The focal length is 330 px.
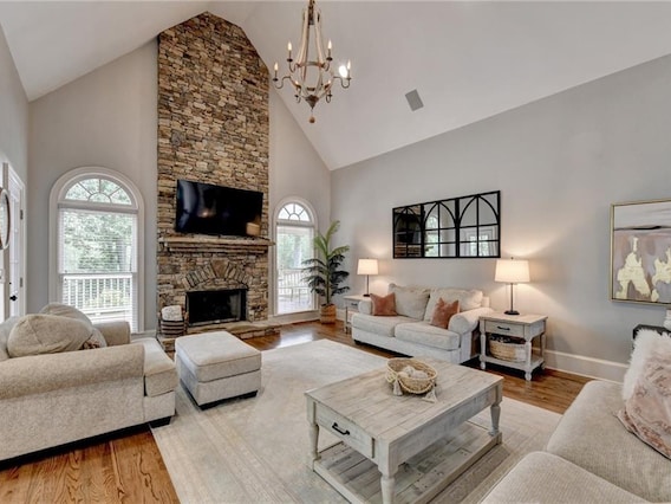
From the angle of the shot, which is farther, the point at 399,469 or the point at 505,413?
the point at 505,413

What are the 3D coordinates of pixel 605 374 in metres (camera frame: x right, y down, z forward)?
(2.87, 1.30, 3.68)

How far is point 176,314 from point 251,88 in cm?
430

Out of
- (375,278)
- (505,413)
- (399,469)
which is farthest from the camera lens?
(375,278)

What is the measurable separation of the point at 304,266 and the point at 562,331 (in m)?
4.51

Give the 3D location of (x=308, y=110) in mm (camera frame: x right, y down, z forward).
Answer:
(-535, -2772, 6521)

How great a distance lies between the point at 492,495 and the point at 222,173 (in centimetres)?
570

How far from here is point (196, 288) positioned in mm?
5468

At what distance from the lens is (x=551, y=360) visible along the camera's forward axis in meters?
4.09

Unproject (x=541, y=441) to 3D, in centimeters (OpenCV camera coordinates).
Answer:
(149, 137, 248)

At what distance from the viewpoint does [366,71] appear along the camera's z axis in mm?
5135

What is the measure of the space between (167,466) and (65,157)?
445 cm

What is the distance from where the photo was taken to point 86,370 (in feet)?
7.14

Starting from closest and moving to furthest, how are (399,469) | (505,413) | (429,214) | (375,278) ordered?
(399,469), (505,413), (429,214), (375,278)

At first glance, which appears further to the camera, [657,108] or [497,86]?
[497,86]

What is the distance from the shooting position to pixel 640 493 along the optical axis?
1.37 metres

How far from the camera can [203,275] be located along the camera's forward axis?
18.2 ft

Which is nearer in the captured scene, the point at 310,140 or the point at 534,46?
the point at 534,46

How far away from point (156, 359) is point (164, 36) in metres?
5.14

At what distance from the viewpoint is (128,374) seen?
2.34 m

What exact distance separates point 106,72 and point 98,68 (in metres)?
0.11

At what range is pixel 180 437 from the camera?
2441 millimetres

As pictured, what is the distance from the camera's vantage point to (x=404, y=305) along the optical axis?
505 centimetres
